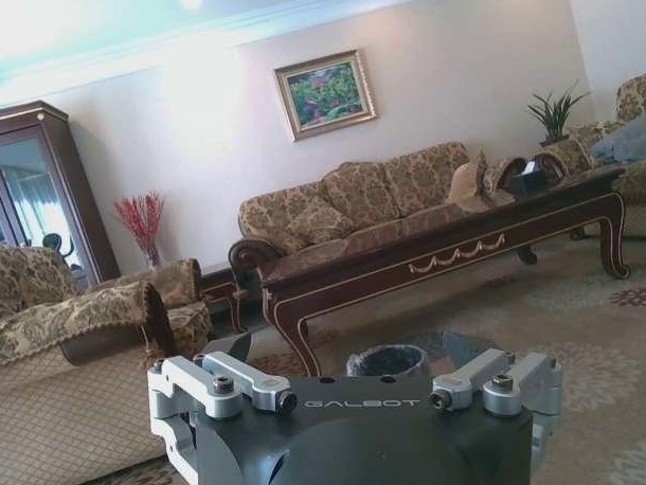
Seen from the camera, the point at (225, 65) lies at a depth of 362.7 centimeters.
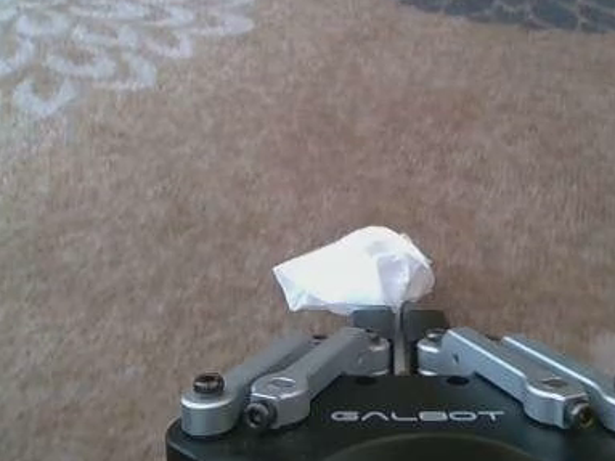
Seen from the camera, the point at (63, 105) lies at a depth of 38.3 centimeters.
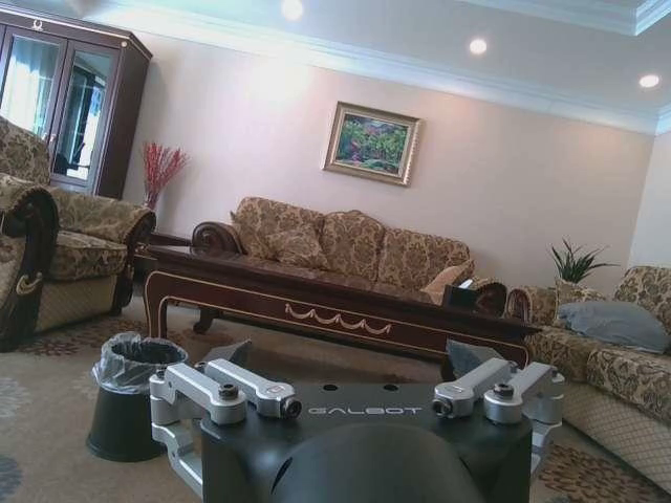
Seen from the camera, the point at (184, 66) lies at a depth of 378.8 centimeters.
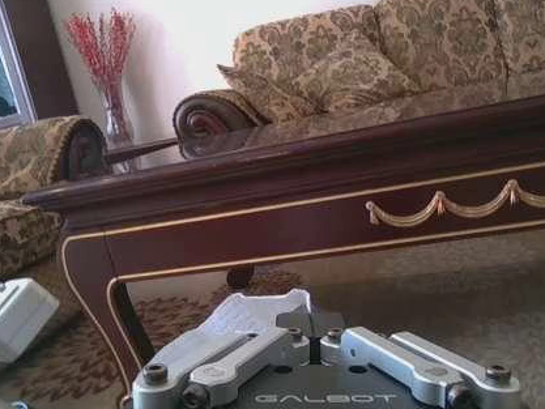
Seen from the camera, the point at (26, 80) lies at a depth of 281.7 centimeters.
